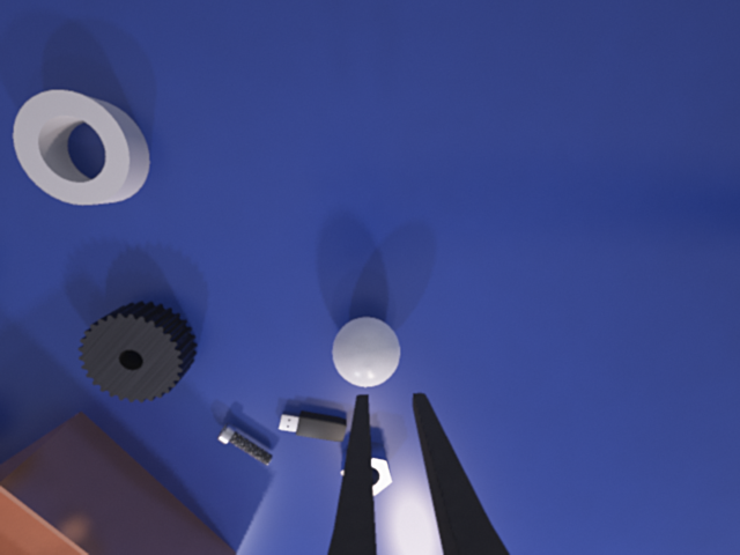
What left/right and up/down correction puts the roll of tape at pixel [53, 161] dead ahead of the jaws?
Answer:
Left by 6.7 inches; up by 3.2 inches.
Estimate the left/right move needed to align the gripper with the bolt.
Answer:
Left by 3.6 inches.
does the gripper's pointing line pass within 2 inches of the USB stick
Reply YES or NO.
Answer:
NO.
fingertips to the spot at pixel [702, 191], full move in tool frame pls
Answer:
Right by 8.2 inches; up by 2.5 inches; forward by 4.7 inches.
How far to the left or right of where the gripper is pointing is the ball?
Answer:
Left by 0.3 inches.
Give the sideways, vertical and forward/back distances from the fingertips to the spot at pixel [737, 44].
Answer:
Right by 8.1 inches; up by 5.7 inches; forward by 4.7 inches.
